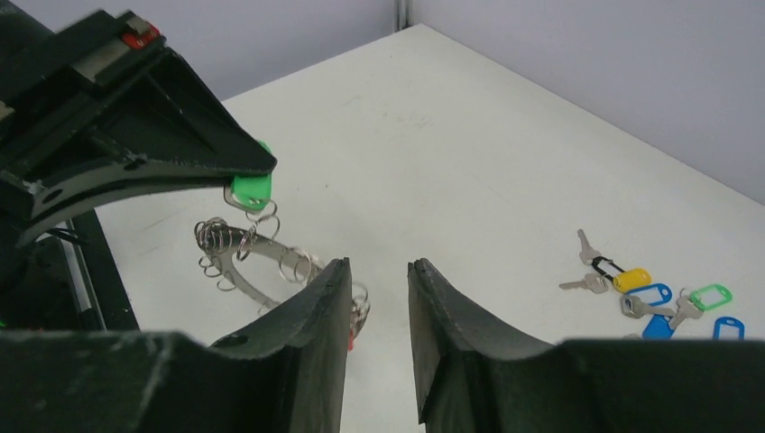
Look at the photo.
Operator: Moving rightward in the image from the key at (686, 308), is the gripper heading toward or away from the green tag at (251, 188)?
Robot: Away from.
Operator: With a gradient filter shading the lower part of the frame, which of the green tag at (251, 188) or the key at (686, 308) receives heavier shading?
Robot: The key.
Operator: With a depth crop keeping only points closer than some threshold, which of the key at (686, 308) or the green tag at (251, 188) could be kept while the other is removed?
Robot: The green tag.
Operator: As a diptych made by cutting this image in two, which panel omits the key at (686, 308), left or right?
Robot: Left.
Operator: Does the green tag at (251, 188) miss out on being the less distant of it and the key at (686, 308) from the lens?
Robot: No.
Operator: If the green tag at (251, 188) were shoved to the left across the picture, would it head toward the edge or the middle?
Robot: The edge.
